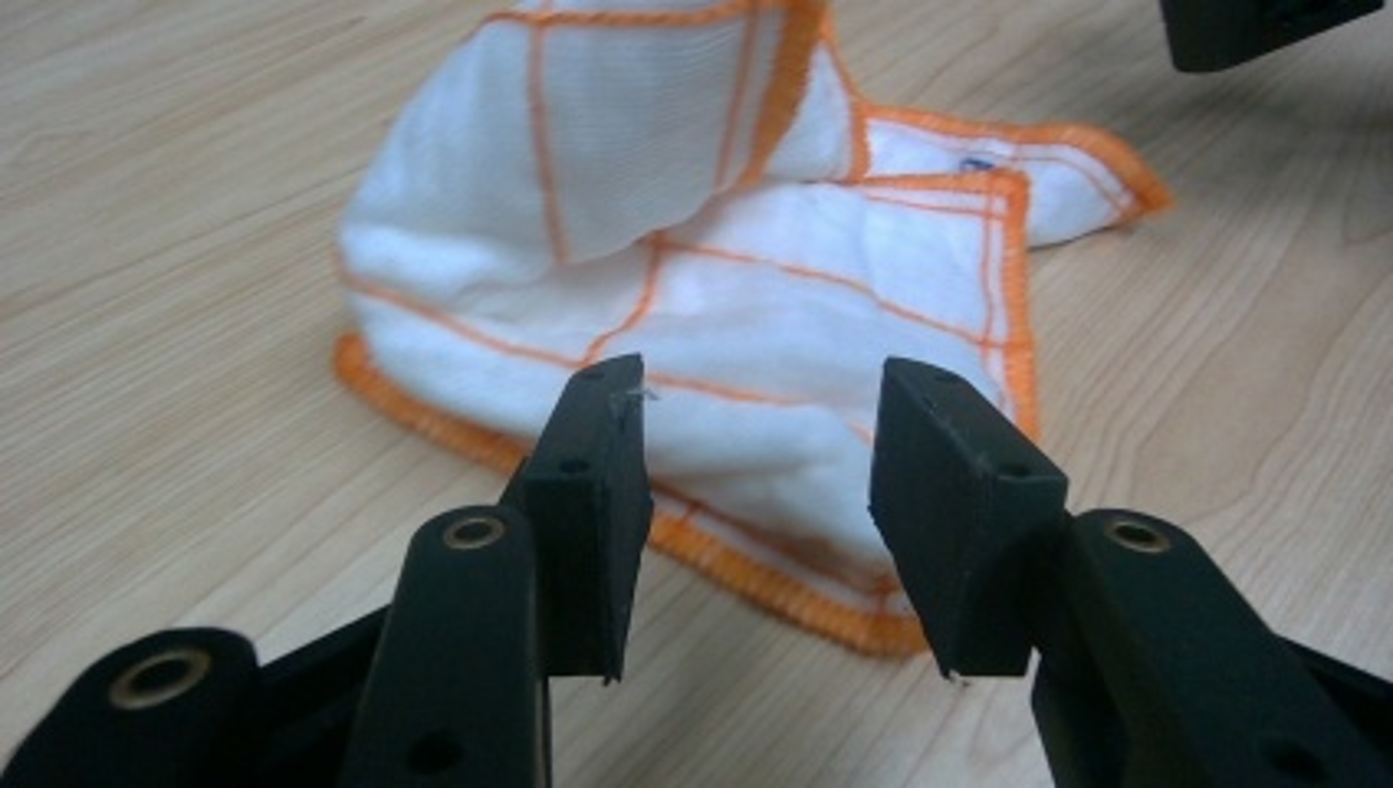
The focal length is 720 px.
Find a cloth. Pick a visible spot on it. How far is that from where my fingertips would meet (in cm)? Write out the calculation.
Where the fingertips would meet: at (757, 441), depth ~ 11.4 cm
Cloth: at (724, 280), depth ~ 15.4 cm
Ahead = object depth - fingertip depth = 15.4 - 11.4 = 4.0 cm
Right of the fingertips ~ -0.4 cm
Down from the fingertips ~ -3.2 cm
Total distance = sqrt(ahead**2 + right**2 + down**2) = sqrt(4.0**2 + (-0.4)**2 + (-3.2)**2) = 5.1 cm
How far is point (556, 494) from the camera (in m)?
0.075
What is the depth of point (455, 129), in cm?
11.8
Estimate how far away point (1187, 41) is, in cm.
17.3
